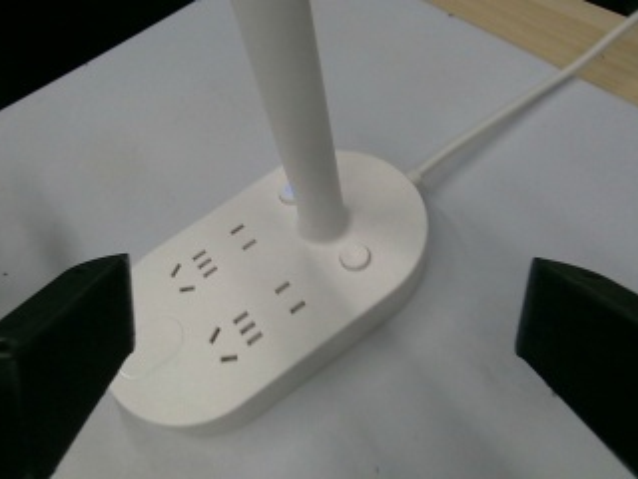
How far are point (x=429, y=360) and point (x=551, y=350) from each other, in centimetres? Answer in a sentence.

Point (x=429, y=360) and point (x=551, y=350) sit about 12.9 centimetres from each other.

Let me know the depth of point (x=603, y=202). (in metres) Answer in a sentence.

The z-distance from the camera to point (x=603, y=202) is 0.241 metres.

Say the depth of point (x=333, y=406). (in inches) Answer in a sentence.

Looking through the camera, point (x=333, y=406) is about 8.1 inches away.

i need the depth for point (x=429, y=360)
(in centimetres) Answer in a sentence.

The estimated depth of point (x=429, y=360) from the camera is 21.1 centimetres.

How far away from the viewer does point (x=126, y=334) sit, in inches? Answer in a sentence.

The distance from the camera to point (x=126, y=334) is 3.4 inches.

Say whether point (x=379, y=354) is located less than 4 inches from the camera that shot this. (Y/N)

N.

